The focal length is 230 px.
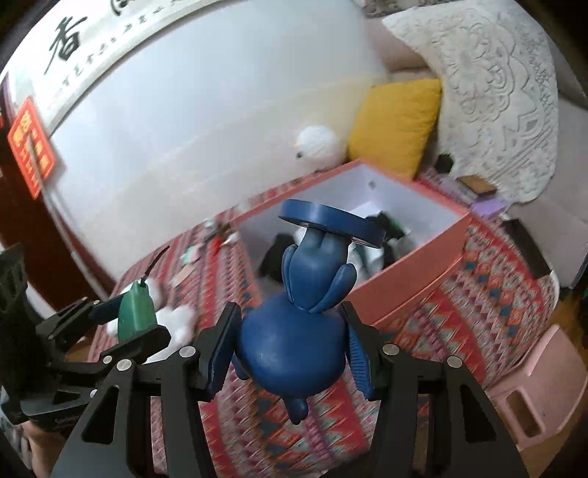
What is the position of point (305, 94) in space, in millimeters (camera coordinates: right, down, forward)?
(69, -636, 767)

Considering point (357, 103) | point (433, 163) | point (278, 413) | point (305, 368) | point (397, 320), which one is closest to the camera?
point (305, 368)

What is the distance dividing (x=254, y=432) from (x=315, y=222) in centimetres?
37.4

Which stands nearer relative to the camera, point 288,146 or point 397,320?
point 397,320

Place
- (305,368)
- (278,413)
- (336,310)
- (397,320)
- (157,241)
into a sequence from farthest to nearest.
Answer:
1. (157,241)
2. (397,320)
3. (278,413)
4. (336,310)
5. (305,368)

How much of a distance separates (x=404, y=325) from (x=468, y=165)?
566 mm

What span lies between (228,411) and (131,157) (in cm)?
101.4

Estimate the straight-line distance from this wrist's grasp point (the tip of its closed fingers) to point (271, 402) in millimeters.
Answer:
288

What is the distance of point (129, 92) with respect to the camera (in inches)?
23.33

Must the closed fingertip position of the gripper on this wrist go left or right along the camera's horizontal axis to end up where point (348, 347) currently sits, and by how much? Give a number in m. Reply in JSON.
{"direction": "right", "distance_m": 0.026}

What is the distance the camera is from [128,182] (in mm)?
817

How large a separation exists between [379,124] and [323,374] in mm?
860

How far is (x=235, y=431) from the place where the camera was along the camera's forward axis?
0.289 meters

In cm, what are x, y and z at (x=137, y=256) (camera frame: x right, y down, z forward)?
(-82.0, 3.1, 102.6)

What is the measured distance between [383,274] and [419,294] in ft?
0.464

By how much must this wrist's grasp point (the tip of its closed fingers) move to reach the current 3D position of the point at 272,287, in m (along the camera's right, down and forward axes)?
(-0.036, 0.040, 0.329)

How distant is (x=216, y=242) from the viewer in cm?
76.1

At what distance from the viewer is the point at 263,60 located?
65.7cm

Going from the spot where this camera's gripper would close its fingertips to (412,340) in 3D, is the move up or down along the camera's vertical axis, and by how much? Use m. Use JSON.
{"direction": "down", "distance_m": 0.118}

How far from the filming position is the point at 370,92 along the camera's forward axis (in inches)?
29.46

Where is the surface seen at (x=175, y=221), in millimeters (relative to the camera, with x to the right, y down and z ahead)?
(-539, -134, 974)

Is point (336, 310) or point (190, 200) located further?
point (190, 200)

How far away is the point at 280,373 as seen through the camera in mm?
78

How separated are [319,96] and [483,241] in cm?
80.1

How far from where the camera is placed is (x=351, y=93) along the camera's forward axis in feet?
2.568

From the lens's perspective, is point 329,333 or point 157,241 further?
point 157,241

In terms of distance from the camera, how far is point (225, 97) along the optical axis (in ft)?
2.368
